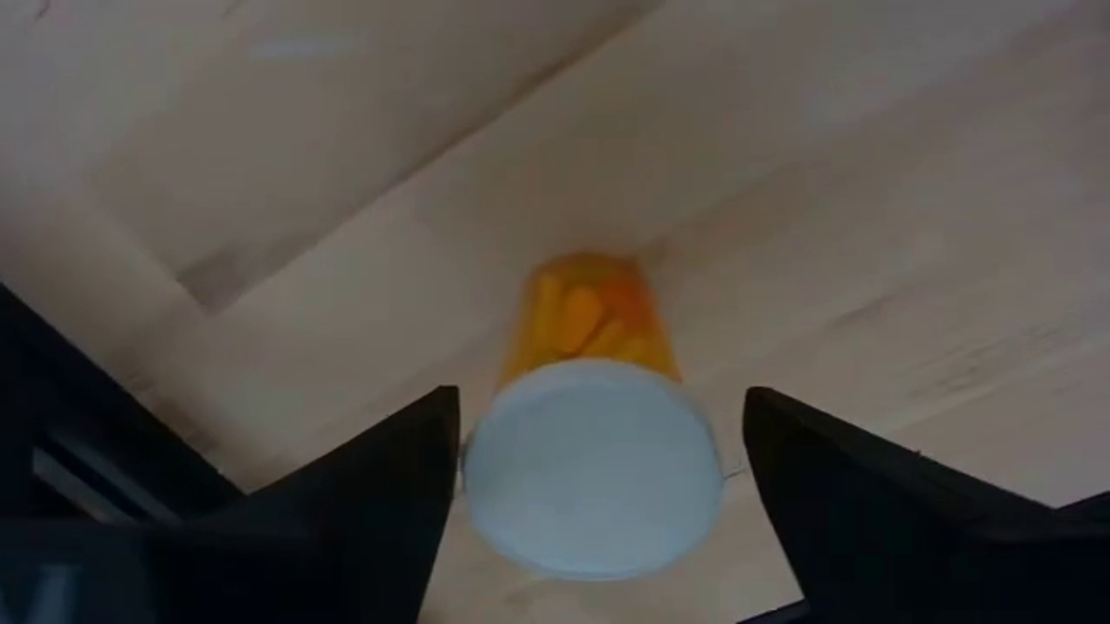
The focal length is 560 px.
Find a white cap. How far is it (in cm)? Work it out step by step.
Position in the image: (592, 467)
Opposite edges: (463, 469), (718, 469)
Apparent size = 718 - 463 = 255 px
Physical size ≈ 4.3 cm
Distance from the camera = focal length × physical size / apparent size = 560 × 4.3 / 255 = 9.4 cm
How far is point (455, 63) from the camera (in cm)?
12.8
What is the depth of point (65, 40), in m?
0.13
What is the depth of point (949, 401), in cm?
16.8
